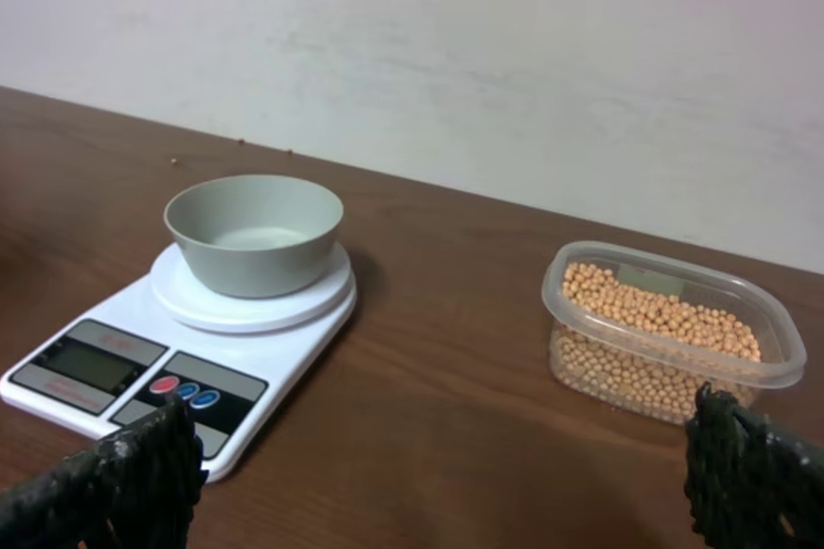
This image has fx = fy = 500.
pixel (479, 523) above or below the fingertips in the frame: Below.
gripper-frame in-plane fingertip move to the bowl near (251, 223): Left 14.8 centimeters; down 5.6 centimeters.
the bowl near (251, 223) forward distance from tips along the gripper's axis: 30.0 centimeters.
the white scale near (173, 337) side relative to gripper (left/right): Left.
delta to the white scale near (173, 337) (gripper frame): Left 16.8 centimeters; down 9.7 centimeters; forward 19.4 centimeters.
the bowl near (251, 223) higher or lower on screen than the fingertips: Higher.
